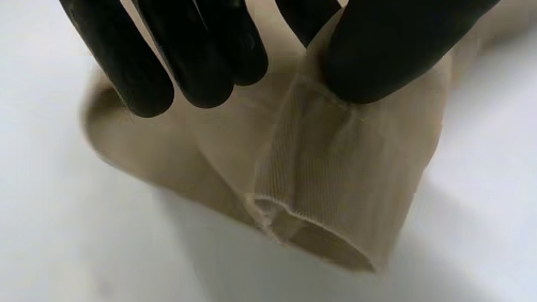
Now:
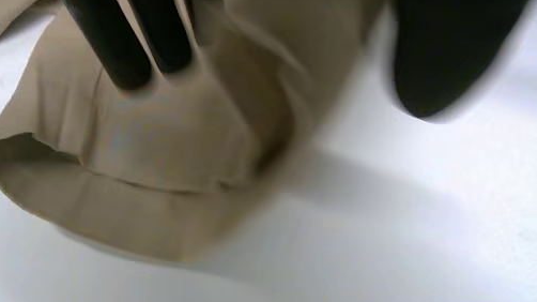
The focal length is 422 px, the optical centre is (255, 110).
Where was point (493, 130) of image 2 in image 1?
out of view
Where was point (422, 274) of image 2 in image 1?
out of view
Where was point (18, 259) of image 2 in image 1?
out of view
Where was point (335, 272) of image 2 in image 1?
out of view
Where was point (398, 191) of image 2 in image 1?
out of view
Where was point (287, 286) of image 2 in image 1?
out of view
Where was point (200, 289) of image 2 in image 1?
out of view
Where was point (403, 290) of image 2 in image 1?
out of view
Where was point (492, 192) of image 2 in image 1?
out of view
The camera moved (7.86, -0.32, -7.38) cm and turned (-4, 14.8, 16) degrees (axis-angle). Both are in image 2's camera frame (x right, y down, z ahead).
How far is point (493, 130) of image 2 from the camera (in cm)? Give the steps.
In image 1: out of view, so can't triangulate
Depth by eye ≈ 20.1 cm
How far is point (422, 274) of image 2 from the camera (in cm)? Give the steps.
In image 1: out of view, so can't triangulate
Depth by eye ≈ 18.1 cm
